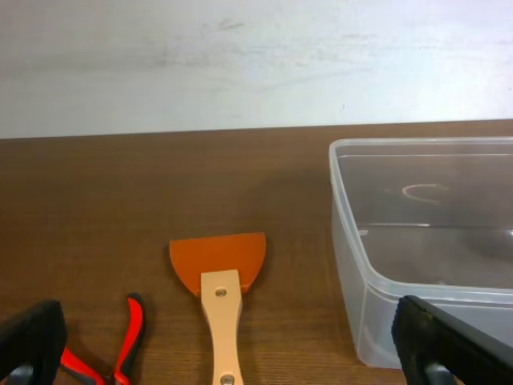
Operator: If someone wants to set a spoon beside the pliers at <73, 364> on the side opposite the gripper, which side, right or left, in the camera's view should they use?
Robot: left
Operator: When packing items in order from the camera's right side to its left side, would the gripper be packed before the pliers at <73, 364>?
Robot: yes
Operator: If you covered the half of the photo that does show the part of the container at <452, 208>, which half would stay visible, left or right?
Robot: left
